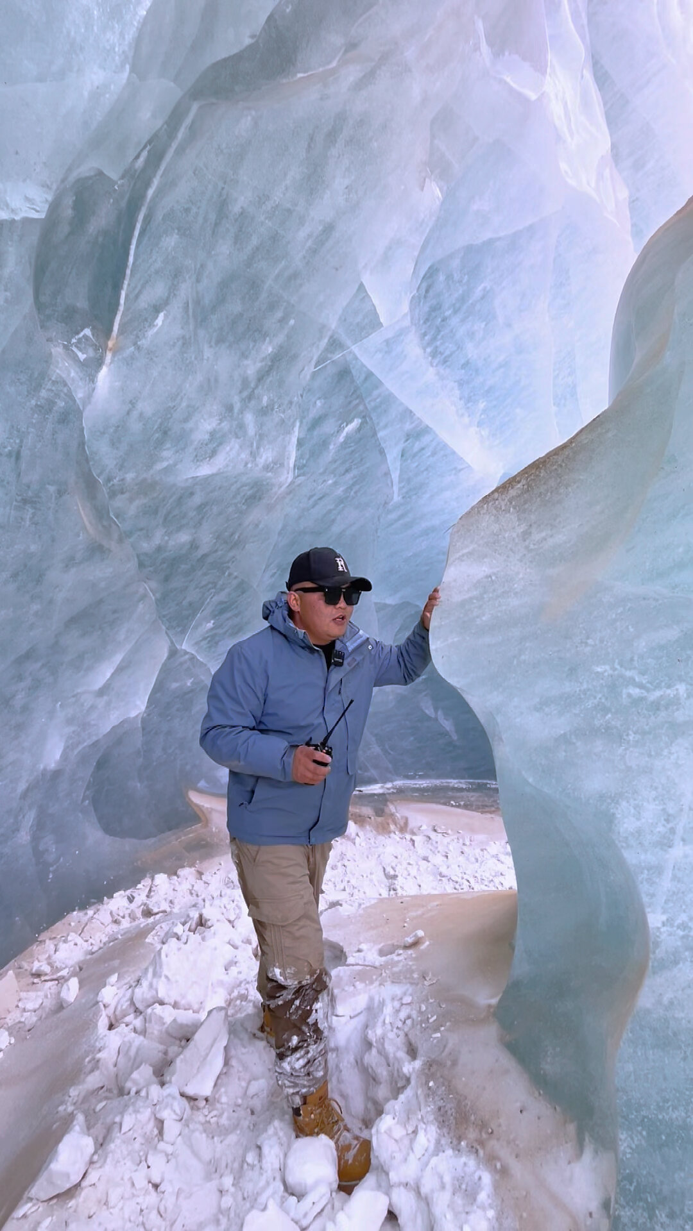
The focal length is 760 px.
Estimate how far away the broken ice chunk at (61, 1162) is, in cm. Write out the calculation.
Opposite edges: (82, 1114), (31, 1197)
Actual span ≈ 21.0 cm
Span in pixels = √((82 − 31)² + (1197 − 1114)²) = 97 px
Depth = focal length × actual span ÷ span in pixels = 760 × 21.0 ÷ 97 = 164.5 cm
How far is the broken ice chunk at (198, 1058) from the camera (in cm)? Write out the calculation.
Opposite edges: (224, 1007), (184, 1095)
Actual span ≈ 24.3 cm
Span in pixels = √((224 − 184)² + (1095 − 1007)²) = 97 px
Depth = focal length × actual span ÷ span in pixels = 760 × 24.3 ÷ 97 = 190.4 cm
